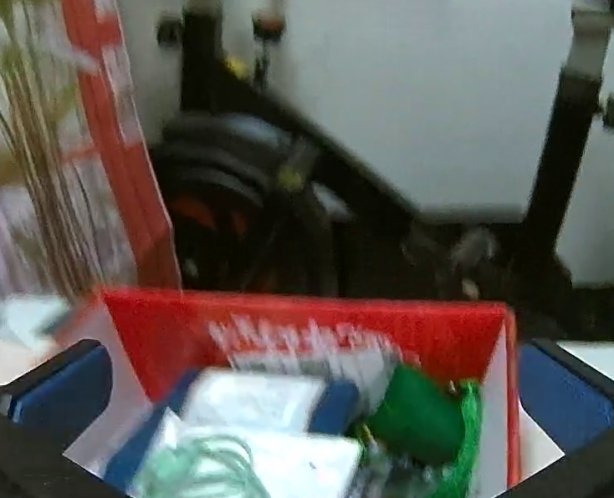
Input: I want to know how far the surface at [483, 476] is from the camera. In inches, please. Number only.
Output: 12.8
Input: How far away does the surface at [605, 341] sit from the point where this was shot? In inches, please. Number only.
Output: 42.5
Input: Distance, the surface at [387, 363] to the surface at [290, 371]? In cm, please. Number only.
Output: 7.2
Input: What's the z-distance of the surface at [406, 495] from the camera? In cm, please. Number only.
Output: 36.1
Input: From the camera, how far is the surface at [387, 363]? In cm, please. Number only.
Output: 42.2
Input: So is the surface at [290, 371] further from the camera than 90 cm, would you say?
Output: no
